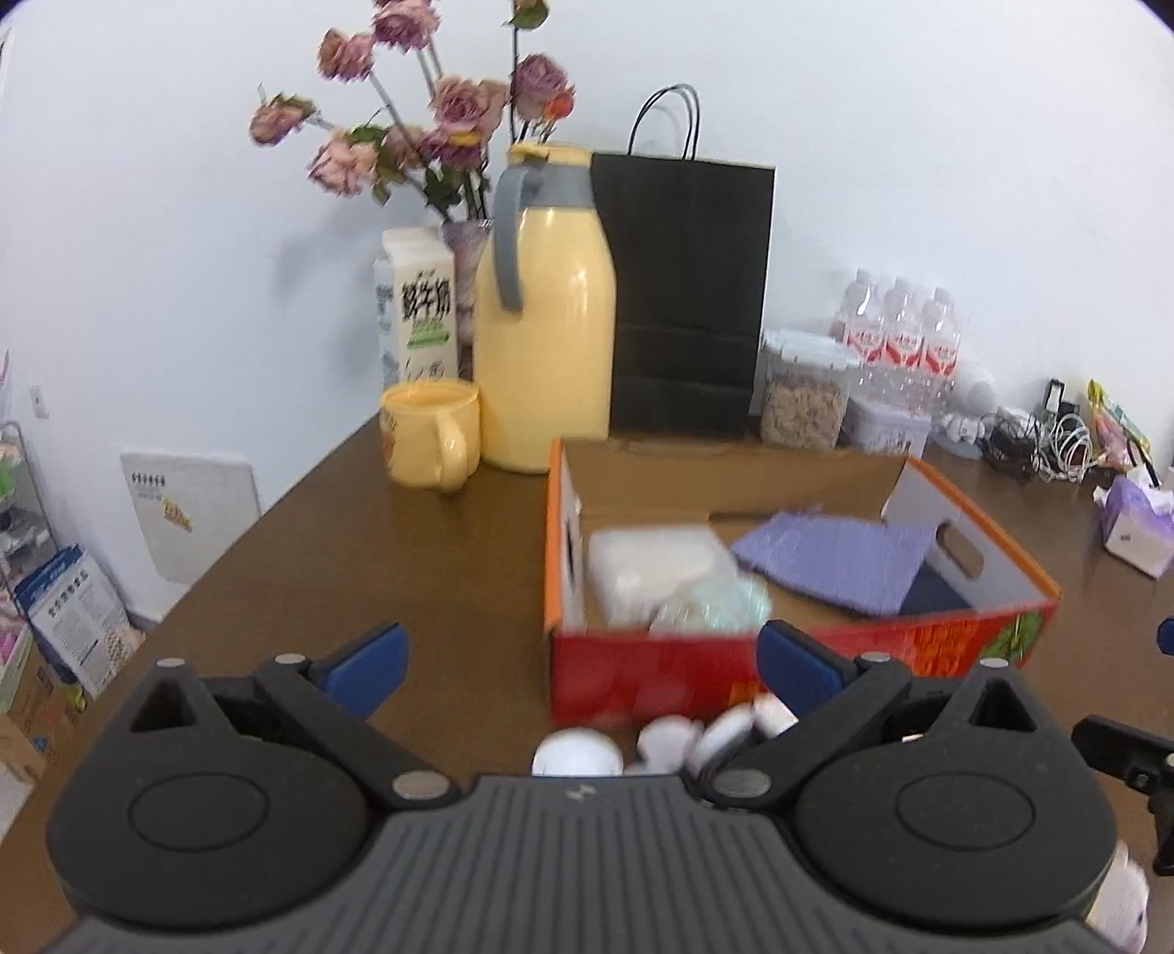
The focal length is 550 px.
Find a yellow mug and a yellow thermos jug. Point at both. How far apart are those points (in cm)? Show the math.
Yellow mug: pixel (430, 422), depth ≈ 46.0 cm
Yellow thermos jug: pixel (544, 319), depth ≈ 46.7 cm
Gap across the image ≈ 13.4 cm
Depth gap = 46.7 - 46.0 = 0.7 cm
Distance = √(gap across the image² + depth gap²) = √(13.4² + 0.7²) = 13.4 cm
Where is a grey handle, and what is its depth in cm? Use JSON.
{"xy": [507, 203], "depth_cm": 39.1}
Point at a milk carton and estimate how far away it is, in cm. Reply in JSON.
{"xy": [413, 269], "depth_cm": 52.8}
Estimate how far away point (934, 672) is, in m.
0.260
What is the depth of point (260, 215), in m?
0.672
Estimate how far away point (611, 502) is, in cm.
45.5
